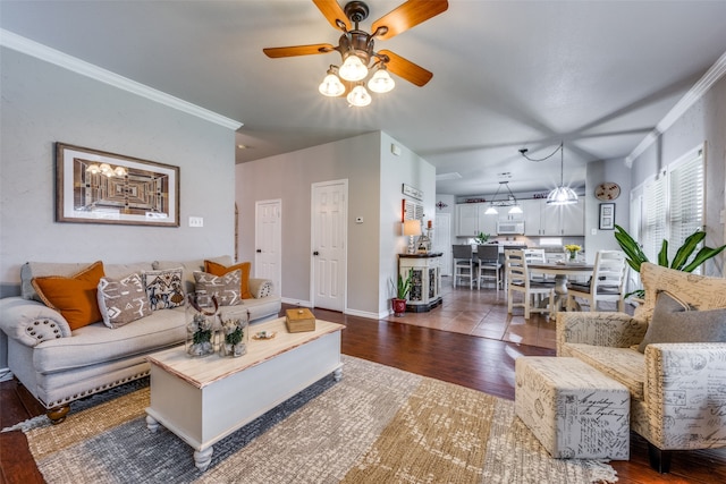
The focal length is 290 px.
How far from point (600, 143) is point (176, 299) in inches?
234

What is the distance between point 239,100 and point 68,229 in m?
1.97

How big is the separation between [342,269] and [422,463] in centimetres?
308

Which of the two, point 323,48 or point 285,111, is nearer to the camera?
point 323,48

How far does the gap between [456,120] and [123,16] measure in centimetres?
324

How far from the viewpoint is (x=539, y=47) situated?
2.23 m

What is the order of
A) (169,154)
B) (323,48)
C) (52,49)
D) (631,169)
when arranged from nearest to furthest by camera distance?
(323,48)
(52,49)
(169,154)
(631,169)

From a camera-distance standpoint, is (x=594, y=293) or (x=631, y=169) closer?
(x=594, y=293)

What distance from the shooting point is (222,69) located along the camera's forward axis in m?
2.61

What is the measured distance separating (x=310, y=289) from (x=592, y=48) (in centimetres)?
423

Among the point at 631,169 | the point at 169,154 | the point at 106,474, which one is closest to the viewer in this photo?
the point at 106,474

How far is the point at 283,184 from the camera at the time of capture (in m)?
5.00

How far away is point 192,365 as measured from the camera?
4.84 feet

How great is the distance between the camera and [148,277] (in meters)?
2.59

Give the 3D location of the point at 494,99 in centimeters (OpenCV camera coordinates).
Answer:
(138, -150, 307)

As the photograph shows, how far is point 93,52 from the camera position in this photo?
7.86ft

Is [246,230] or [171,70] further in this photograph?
[246,230]

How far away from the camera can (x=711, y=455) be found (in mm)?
1487

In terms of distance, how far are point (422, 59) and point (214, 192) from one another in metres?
2.78

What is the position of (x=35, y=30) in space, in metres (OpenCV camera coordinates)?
(-2.39, -1.55, 2.13)

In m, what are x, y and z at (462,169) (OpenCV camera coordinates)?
(2.06, -1.51, 6.06)

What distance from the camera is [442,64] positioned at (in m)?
2.46

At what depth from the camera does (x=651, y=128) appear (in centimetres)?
382
